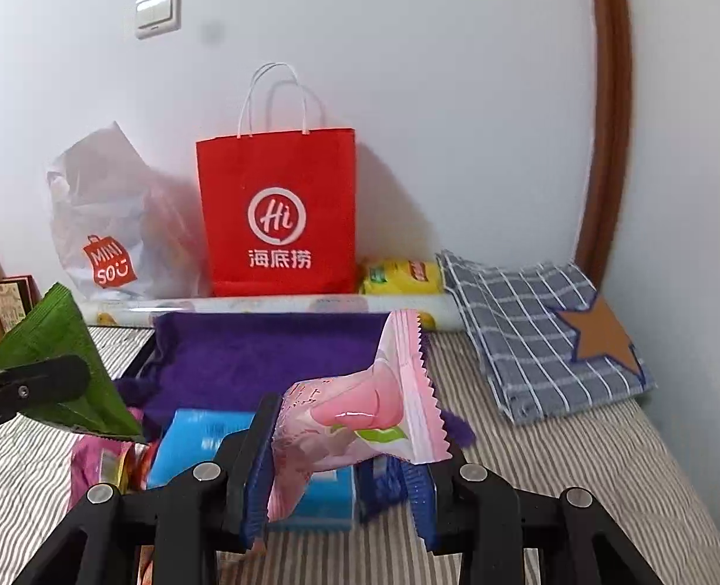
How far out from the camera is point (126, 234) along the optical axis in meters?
0.450

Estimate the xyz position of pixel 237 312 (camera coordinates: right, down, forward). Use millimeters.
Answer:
(-168, 26, 478)

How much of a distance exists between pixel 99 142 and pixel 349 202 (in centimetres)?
37.5

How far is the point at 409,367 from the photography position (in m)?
0.096

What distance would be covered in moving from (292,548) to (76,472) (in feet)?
0.612

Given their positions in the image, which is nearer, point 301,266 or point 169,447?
point 169,447

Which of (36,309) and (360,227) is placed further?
(360,227)

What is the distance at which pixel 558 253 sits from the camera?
25.39 inches

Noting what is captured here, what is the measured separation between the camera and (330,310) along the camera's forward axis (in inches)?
19.20

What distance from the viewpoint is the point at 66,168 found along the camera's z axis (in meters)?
0.355

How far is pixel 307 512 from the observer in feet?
0.718

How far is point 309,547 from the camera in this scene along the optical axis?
222mm

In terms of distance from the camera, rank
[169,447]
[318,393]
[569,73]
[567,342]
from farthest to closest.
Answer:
[569,73] → [567,342] → [169,447] → [318,393]

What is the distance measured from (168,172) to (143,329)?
278 millimetres

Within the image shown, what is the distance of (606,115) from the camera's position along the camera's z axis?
0.480m

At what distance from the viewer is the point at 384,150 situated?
1.828ft

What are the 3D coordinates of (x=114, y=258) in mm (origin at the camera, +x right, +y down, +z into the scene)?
(-381, -59, 471)

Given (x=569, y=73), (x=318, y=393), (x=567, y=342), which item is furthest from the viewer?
(x=569, y=73)

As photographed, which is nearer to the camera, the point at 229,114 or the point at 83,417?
the point at 83,417

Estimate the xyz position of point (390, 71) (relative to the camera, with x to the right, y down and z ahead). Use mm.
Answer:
(52, -349, 496)

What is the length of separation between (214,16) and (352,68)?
0.828ft

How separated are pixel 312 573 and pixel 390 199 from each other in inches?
21.23

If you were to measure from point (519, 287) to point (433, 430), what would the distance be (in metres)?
0.507
